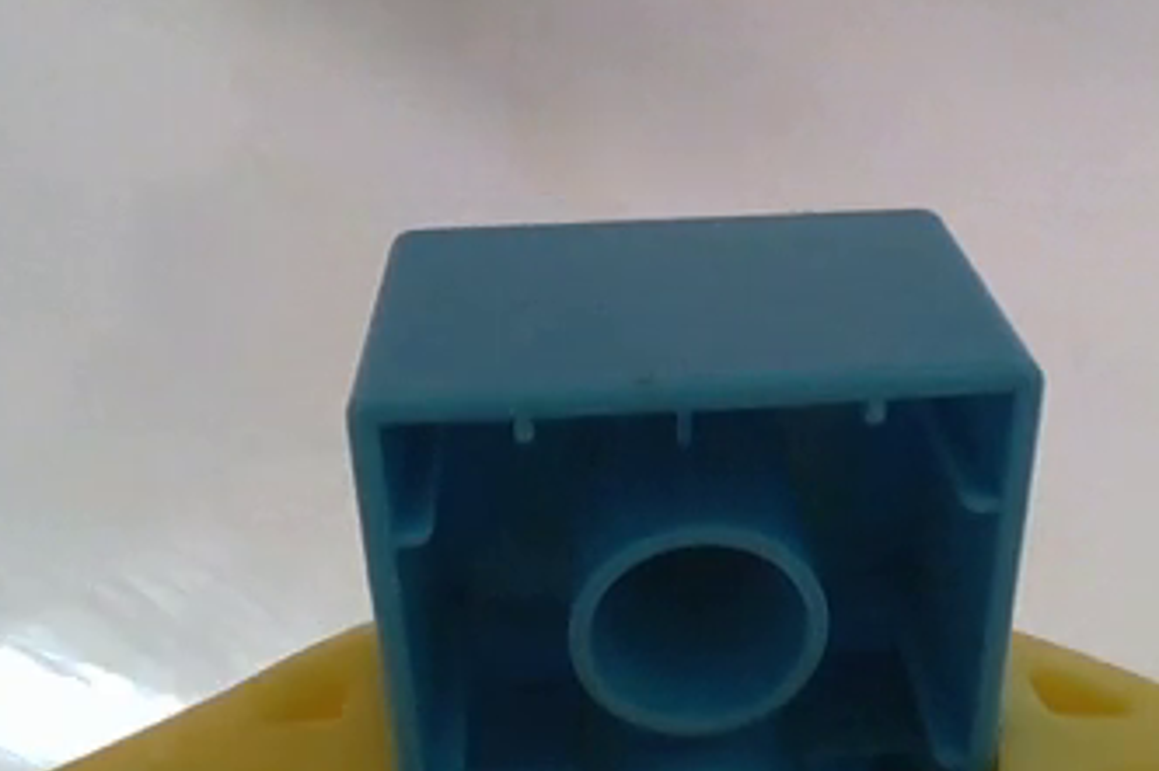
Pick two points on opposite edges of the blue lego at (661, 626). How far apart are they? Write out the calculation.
Actual size ≈ 3.0 cm
Opposite edges: (378, 626), (1007, 626)
Size in the image = 1007 - 378 = 629 px
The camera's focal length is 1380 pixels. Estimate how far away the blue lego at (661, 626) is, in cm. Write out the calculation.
Depth = focal length × actual size / size in the image = 1380 × 3.0 / 629 = 6.6 cm
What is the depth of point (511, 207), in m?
0.174
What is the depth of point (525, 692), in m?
0.080
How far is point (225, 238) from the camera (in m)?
0.166
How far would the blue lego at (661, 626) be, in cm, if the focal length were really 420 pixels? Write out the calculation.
Depth = focal length × actual size / size in the image = 420 × 3.0 / 629 = 2.0 cm
